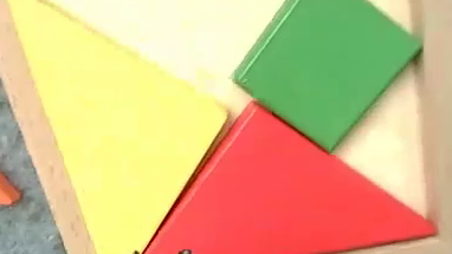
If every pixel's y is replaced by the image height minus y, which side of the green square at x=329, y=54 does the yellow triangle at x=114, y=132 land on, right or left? left
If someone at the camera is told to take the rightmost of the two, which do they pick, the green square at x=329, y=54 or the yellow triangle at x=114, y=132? the green square
